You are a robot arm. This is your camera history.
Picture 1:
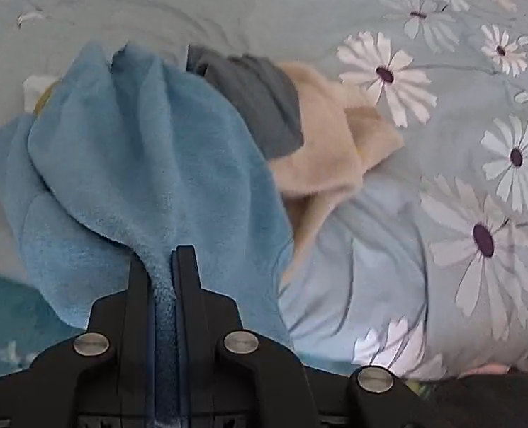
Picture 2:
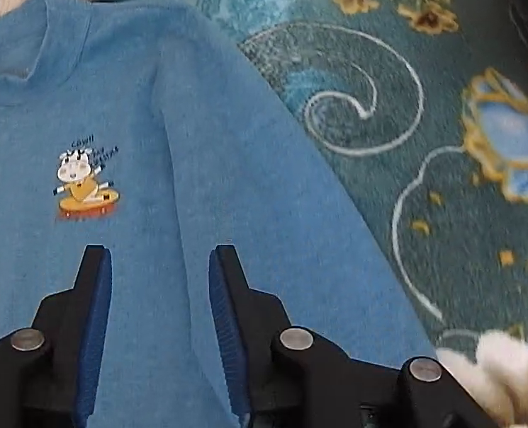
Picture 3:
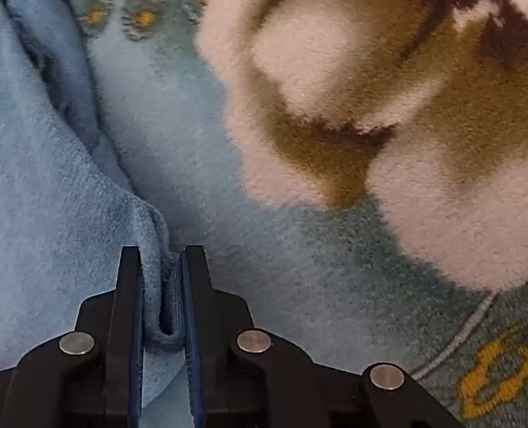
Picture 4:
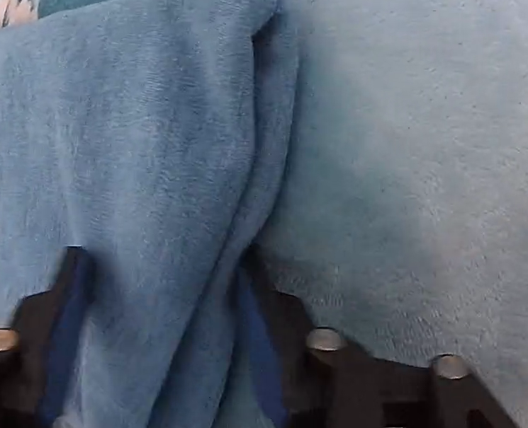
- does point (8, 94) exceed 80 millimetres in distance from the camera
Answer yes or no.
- Yes
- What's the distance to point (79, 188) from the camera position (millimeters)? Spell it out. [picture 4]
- One hundred thirteen millimetres
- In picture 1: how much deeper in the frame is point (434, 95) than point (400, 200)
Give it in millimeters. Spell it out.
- One hundred fifty-eight millimetres
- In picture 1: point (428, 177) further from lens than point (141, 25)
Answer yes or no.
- No
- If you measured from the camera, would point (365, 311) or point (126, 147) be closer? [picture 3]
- Point (365, 311)
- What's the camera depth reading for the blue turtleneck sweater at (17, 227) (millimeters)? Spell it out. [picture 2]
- Two hundred forty-seven millimetres
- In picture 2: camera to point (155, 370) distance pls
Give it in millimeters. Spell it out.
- Two hundred nineteen millimetres
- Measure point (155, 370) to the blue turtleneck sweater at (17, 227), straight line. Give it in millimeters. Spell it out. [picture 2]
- One hundred twenty-nine millimetres
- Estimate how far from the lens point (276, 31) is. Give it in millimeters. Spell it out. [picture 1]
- Seven hundred sixty-six millimetres
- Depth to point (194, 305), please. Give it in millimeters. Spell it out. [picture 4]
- One hundred twelve millimetres
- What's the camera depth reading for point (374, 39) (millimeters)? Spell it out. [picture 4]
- Ninety-four millimetres
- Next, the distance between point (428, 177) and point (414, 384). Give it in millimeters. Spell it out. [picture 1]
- Two hundred eighty millimetres
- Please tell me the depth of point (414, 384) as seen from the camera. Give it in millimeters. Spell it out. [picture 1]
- Four hundred sixty-nine millimetres
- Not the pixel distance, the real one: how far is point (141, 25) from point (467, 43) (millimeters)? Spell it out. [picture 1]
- Six hundred eighty-seven millimetres
